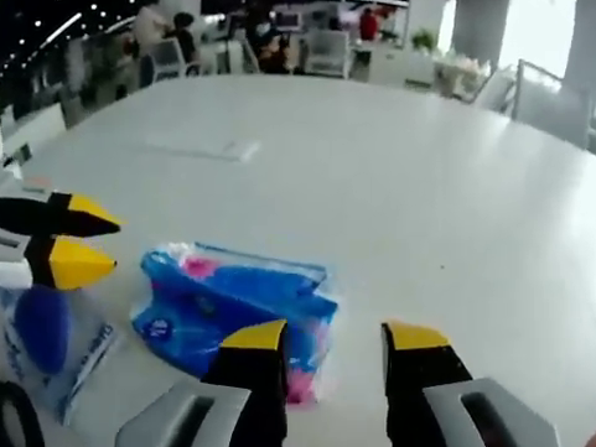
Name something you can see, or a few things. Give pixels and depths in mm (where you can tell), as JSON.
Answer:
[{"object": "clear pouch", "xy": [48, 344]}, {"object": "blue plastic packet", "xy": [234, 307], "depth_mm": 150}]

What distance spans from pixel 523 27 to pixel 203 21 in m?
4.261

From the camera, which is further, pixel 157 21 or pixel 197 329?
pixel 157 21

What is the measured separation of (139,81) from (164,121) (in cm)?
312.9

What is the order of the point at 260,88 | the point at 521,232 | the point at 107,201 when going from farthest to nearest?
the point at 260,88 → the point at 107,201 → the point at 521,232

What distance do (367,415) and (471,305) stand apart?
0.398 ft

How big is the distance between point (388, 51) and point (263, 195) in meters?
2.802

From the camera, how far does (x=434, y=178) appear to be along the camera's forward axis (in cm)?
31.1

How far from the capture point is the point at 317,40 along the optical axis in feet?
7.619

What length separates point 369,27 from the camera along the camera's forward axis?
11.627 feet

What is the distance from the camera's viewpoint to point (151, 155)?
0.372m

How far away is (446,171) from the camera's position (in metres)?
0.328

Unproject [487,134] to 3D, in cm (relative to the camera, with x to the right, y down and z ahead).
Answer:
(43.2, -20.4, 46.6)

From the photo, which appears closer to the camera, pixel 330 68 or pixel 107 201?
pixel 107 201

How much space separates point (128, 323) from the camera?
166mm

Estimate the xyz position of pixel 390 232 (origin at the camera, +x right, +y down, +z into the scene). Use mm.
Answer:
(88, 9, 240)

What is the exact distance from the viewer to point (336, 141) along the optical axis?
1.276 ft

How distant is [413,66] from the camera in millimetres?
2439
